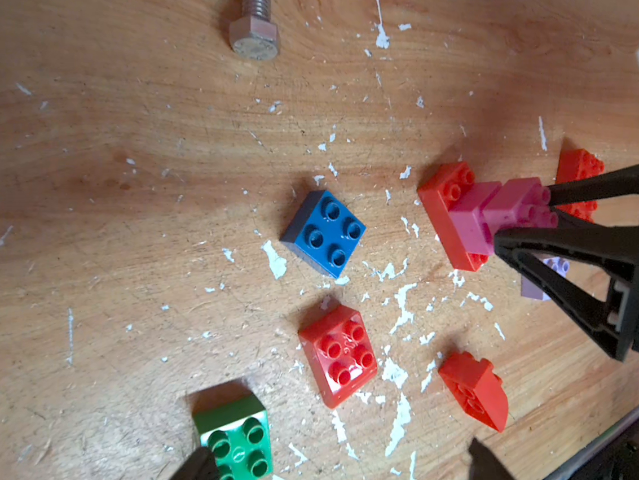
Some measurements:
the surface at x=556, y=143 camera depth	0.324 m
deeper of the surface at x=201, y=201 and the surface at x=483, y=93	the surface at x=483, y=93
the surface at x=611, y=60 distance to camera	0.363 m
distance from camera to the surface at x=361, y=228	0.200 m
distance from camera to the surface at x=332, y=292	0.220 m
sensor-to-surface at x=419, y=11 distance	0.242 m
